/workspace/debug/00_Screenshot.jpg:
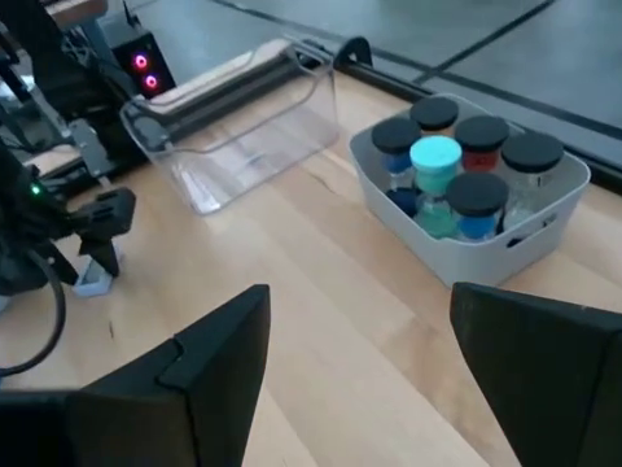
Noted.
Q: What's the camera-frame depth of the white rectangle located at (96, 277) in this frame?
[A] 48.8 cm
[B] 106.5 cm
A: A
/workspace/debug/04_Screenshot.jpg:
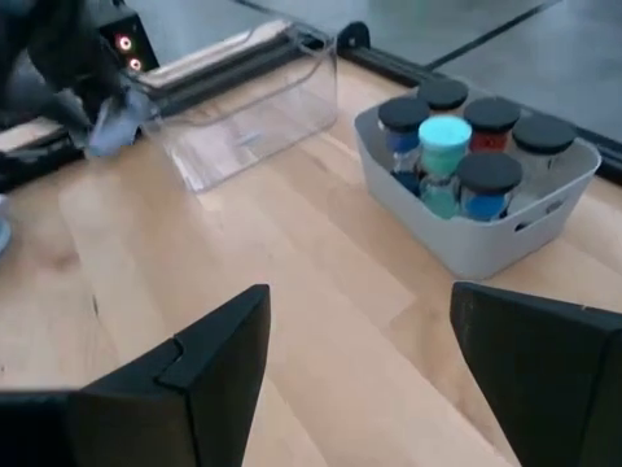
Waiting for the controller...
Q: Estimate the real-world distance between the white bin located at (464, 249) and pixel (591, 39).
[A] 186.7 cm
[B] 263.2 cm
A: B
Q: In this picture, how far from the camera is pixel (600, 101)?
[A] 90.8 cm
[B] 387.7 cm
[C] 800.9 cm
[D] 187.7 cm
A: D
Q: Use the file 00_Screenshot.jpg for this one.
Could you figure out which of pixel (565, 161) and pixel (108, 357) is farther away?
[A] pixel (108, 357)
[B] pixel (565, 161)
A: A
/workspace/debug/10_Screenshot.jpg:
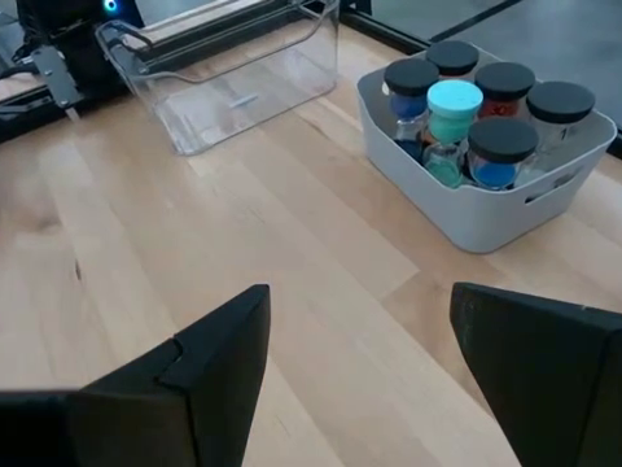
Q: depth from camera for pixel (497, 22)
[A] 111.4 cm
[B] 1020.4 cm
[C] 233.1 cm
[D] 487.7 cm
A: C
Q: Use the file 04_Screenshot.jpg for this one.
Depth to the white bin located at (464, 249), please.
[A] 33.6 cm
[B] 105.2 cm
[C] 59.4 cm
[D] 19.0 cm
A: A
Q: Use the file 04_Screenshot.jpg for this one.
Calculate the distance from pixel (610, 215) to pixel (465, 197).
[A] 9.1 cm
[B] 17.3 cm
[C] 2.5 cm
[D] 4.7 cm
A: B
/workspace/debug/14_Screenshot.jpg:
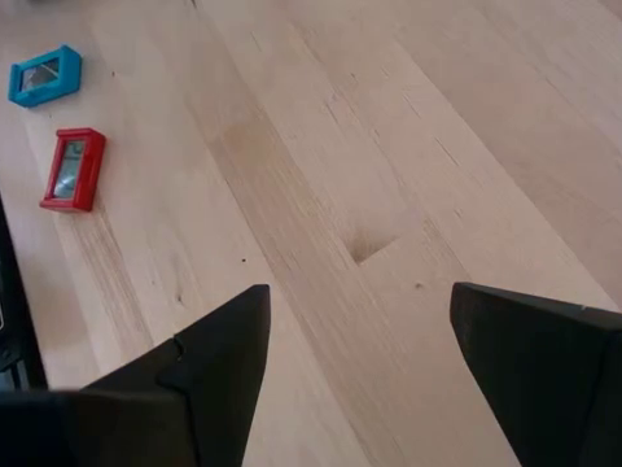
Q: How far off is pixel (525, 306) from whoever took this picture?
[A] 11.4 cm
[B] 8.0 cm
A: B
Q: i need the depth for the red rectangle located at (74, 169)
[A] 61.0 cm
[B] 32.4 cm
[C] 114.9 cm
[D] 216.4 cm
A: B
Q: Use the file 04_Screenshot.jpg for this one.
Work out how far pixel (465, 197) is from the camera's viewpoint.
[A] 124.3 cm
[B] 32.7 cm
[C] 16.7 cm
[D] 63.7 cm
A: B
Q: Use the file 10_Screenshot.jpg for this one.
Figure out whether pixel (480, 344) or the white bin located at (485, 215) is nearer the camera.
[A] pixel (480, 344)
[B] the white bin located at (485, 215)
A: A
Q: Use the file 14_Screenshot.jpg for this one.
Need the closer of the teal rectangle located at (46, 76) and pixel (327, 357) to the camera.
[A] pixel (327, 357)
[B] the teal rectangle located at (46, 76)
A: A
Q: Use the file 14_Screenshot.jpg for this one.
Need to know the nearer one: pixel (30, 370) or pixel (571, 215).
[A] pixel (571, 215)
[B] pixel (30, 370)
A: A
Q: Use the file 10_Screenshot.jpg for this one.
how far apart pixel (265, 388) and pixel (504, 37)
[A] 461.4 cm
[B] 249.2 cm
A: B
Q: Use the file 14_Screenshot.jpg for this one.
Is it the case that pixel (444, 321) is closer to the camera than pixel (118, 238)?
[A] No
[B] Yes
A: B
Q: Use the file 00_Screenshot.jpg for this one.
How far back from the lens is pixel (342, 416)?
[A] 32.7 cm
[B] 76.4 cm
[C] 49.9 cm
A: A
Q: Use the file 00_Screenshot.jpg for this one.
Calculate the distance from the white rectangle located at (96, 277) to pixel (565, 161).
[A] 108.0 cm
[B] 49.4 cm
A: B
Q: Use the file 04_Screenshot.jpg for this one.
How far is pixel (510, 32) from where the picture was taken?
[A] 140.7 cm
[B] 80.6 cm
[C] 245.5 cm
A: C
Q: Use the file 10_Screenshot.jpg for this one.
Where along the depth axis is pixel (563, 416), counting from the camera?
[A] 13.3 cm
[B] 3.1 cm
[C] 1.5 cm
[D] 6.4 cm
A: D
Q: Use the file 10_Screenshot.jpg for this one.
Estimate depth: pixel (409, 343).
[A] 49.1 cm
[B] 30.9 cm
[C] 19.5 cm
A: B
